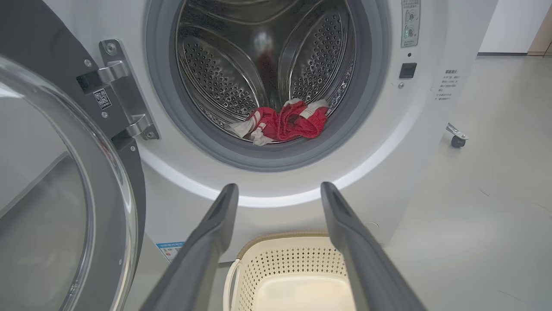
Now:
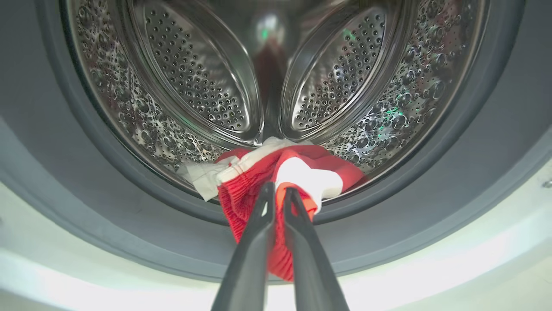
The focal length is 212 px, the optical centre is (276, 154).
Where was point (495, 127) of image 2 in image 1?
[361, 67]
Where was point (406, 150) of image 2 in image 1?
[342, 91]
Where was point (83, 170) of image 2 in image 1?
[199, 115]
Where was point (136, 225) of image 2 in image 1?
[221, 138]
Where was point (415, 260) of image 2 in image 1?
[356, 147]
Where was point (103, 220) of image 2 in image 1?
[210, 132]
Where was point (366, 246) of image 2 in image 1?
[325, 139]
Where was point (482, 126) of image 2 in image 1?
[358, 68]
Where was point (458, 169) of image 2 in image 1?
[356, 90]
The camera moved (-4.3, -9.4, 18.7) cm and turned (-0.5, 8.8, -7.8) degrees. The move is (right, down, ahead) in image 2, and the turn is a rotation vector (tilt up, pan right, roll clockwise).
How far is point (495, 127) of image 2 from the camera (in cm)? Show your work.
In image 1: (361, 67)
Lens distortion: too large to triangulate
Depth ≈ 12.1 cm
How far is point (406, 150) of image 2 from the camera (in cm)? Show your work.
In image 1: (342, 91)
Lens distortion: small
Corrected for the turn = (342, 91) rotated by (0.5, -8.8, 7.8) degrees = (316, 98)
Parallax in x = 316 - 406 = -90 px
Pixels from centre = 316 - 276 = 40 px
Depth = (focal length * move right - pixels from centre * move ahead) / parallax = (212 * (-4.3) - 40 * 18.7) / (-90) = (-911.6 - 748) / (-90) = -1659.6 / (-90) = 18.4 cm
